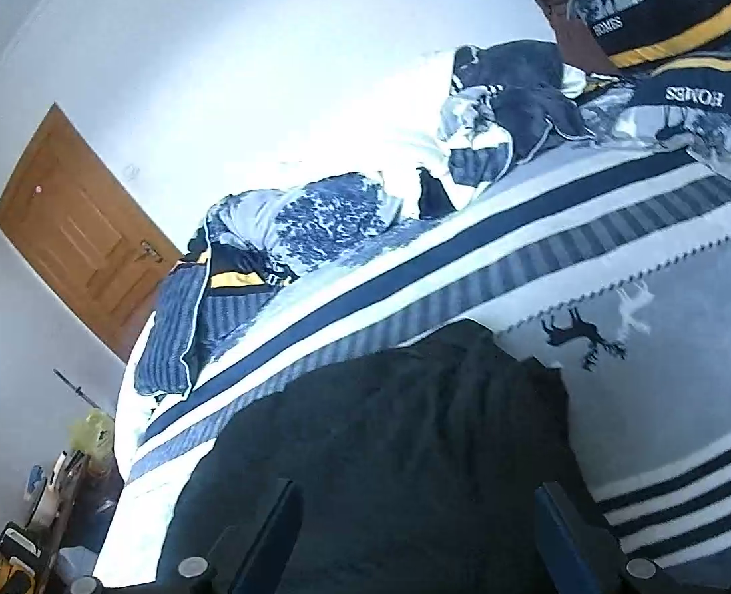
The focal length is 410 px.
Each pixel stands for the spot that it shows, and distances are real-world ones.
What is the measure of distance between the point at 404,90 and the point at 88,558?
2.05m

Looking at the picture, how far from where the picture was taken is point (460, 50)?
3.169ft

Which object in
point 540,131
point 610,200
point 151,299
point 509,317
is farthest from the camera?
point 151,299

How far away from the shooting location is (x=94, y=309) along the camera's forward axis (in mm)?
2403

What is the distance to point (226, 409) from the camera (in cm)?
81.4

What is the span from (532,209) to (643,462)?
1.693ft

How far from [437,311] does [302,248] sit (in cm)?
58.5

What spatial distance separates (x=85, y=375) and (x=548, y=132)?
9.332ft

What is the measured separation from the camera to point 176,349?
1096mm

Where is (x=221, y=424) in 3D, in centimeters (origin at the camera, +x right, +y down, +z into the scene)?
(-30.2, 24.9, 77.8)

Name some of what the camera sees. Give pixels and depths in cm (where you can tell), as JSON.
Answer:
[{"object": "deer motif", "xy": [582, 331], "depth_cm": 39.9}, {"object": "garment", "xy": [405, 459]}]

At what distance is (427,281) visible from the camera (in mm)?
696

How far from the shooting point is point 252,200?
117.9 centimetres

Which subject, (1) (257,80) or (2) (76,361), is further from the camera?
(2) (76,361)

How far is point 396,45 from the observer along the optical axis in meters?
1.75

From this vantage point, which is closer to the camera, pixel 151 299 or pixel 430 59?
pixel 430 59

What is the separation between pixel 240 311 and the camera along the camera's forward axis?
1161mm

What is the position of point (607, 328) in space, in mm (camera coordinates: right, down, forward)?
(254, 25, 379)
